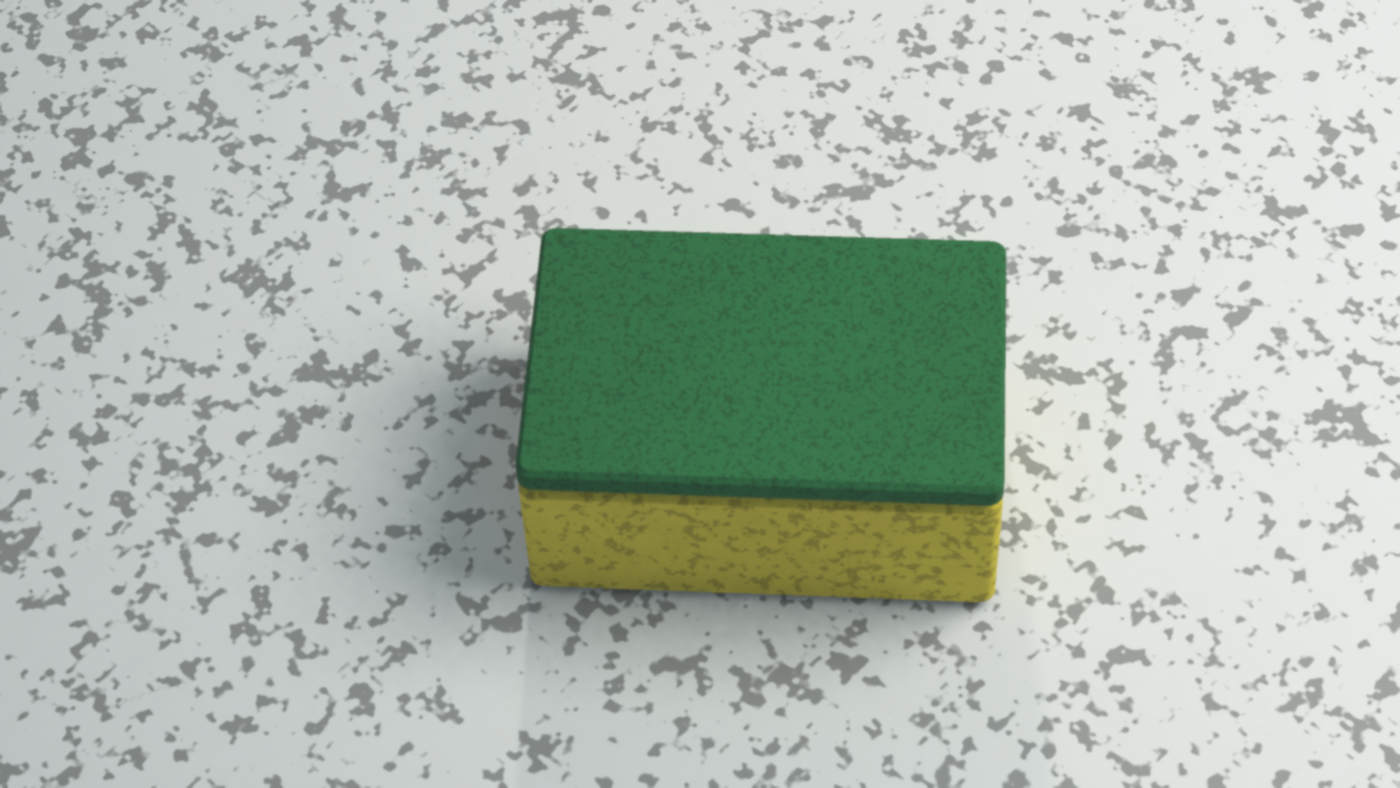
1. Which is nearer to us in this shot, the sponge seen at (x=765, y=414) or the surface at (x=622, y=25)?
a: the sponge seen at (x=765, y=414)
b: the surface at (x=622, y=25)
a
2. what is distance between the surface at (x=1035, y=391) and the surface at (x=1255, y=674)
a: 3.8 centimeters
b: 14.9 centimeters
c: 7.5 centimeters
c
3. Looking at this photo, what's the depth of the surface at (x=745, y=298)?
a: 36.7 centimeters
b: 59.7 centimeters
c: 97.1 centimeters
b
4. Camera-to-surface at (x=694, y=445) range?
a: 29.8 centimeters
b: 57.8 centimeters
b
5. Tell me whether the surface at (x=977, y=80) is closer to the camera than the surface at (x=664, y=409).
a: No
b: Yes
a
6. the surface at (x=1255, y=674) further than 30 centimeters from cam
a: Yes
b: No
a
